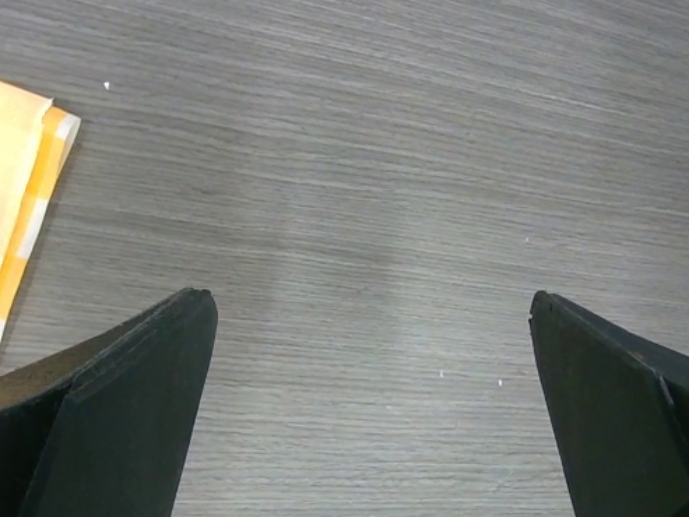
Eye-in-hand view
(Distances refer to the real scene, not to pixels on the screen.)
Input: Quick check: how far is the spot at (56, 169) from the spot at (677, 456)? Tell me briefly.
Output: About 9.4 in.
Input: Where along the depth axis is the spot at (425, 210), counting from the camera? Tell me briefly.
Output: 10.9 in or so.
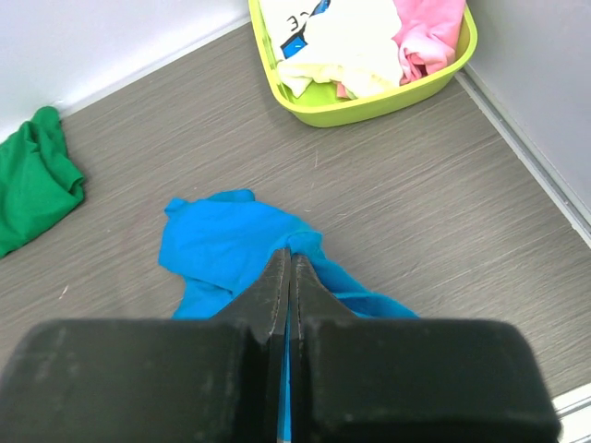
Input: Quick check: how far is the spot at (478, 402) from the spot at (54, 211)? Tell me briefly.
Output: About 26.2 in.
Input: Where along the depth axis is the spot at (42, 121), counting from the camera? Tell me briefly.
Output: 24.8 in or so.
